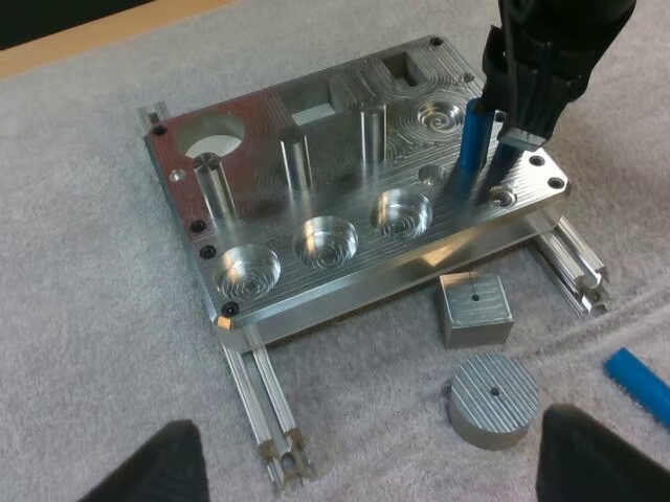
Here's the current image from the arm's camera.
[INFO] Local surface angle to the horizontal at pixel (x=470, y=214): 1 degree
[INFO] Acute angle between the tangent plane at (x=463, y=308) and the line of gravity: 88 degrees
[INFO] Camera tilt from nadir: 35 degrees
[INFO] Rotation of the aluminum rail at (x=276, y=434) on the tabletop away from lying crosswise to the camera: 67 degrees
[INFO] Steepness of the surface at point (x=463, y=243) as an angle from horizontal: 85 degrees
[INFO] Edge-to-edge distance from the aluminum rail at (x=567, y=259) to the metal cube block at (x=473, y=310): 4.5 centimeters
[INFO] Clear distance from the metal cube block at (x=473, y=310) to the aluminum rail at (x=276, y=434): 10.5 centimeters
